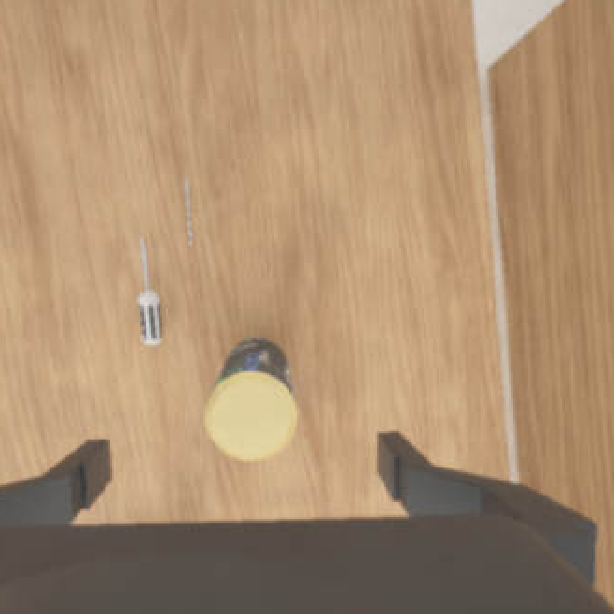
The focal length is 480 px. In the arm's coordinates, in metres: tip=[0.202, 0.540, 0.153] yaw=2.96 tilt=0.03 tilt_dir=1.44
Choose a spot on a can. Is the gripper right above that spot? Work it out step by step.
Can: at (252, 402)
Spot straight below the gripper: (260, 336)
Gap right in the image ≈ -0.002 m
Gap up in the image ≈ -0.017 m
Image right, in the arm's axes = (cos(yaw), sin(yaw)) = (cos(2.96), sin(2.96)) = (-0.984, 0.181)
Image up, in the arm's axes = (-sin(yaw), cos(yaw)) = (-0.181, -0.984)
Move = gap right × image right + gap up × image up = -0.002 × (-0.984, 0.181) + (-0.017) × (-0.181, -0.984) = (0.005, 0.016) m
New position = tip + move = (0.202, 0.540) + (0.005, 0.016) = (0.207, 0.556) m
Length of the move = √(0.005² + 0.016²) = 0.017 m
Lined up (within 0.02 m)? 0.017 < 0.02, so yes
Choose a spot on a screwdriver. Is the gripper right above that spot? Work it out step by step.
Screwdriver: at (150, 307)
Spot straight below the gripper: (260, 336)
Gap right in the image ≈ -0.087 m
Gap up in the image ≈ 0.030 m
Image right, in the arm's axes = (cos(yaw), sin(yaw)) = (cos(2.96), sin(2.96)) = (-0.984, 0.181)
Image up, in the arm's axes = (-sin(yaw), cos(yaw)) = (-0.181, -0.984)
Move = gap right × image right + gap up × image up = -0.087 × (-0.984, 0.181) + 0.030 × (-0.181, -0.984) = (0.080, -0.045) m
New position = tip + move = (0.202, 0.540) + (0.080, -0.045) = (0.282, 0.495) m
Length of the move = √(0.080² + (-0.045)²) = 0.092 m
Lined up (within 0.02 m)? 0.092 ≥ 0.02, so no
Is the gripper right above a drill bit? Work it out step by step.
Drill bit: at (189, 208)
Spot straight below the gripper: (260, 336)
Gap right in the image ≈ -0.053 m
Gap up in the image ≈ 0.107 m
Image right, in the arm's axes = (cos(yaw), sin(yaw)) = (cos(2.96), sin(2.96)) = (-0.984, 0.181)
Image up, in the arm's axes = (-sin(yaw), cos(yaw)) = (-0.181, -0.984)
Move = gap right × image right + gap up × image up = -0.053 × (-0.984, 0.181) + 0.107 × (-0.181, -0.984) = (0.033, -0.115) m
New position = tip + move = (0.202, 0.540) + (0.033, -0.115) = (0.235, 0.425) m
Length of the move = √(0.033² + (-0.115)²) = 0.120 m
Lined up (within 0.02 m)? 0.120 ≥ 0.02, so no
